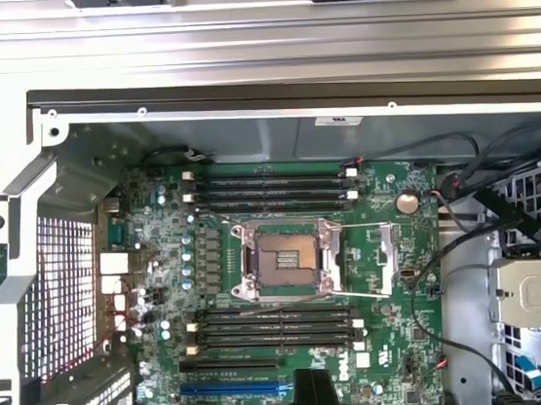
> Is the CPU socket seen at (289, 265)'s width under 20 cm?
Yes
